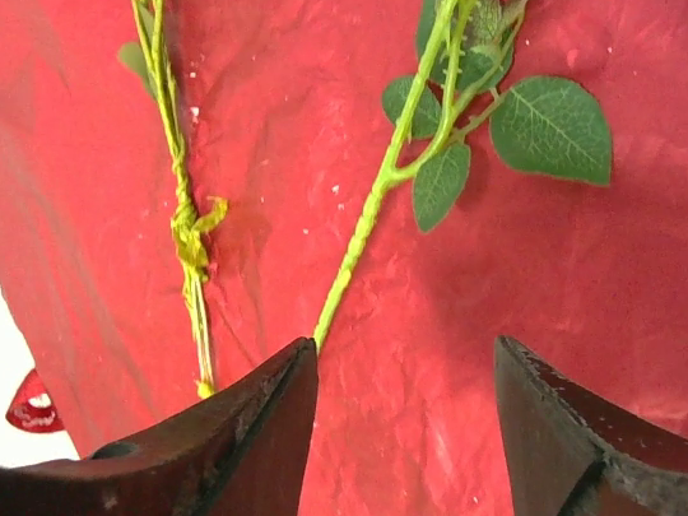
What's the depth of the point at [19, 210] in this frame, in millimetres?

around 388 millimetres

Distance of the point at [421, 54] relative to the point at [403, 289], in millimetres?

around 86 millimetres

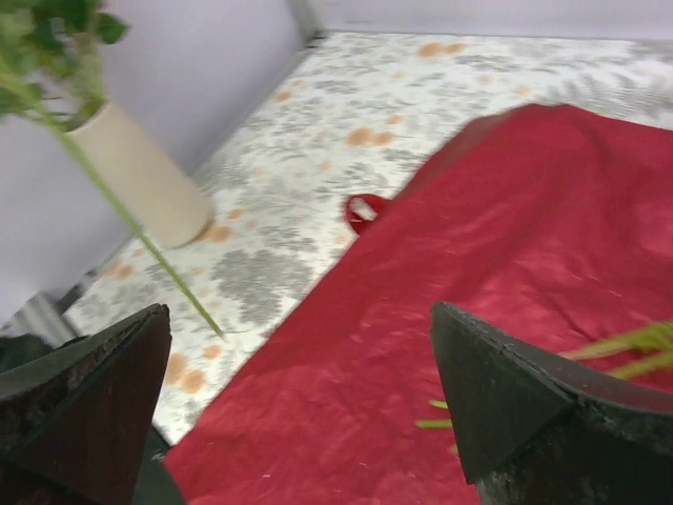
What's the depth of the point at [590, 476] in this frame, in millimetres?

around 69 millimetres

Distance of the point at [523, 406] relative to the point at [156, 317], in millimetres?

around 99 millimetres

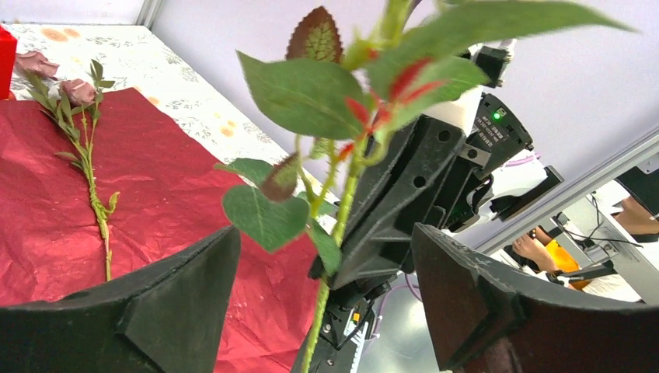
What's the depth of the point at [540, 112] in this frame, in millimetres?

around 691 millimetres

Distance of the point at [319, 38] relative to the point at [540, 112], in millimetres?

around 746 millimetres

